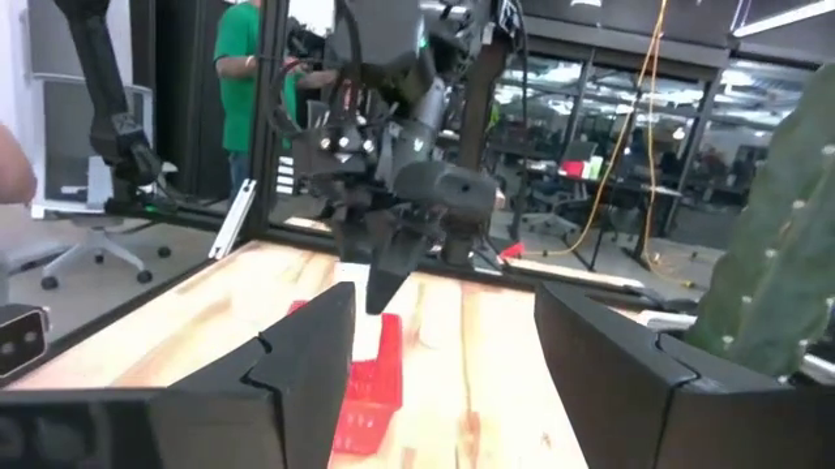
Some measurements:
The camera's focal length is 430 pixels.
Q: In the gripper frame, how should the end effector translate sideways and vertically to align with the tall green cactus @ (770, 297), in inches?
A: 8.0 in to the right, 2.7 in down.
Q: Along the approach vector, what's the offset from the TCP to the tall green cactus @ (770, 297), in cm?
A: 12.6 cm.
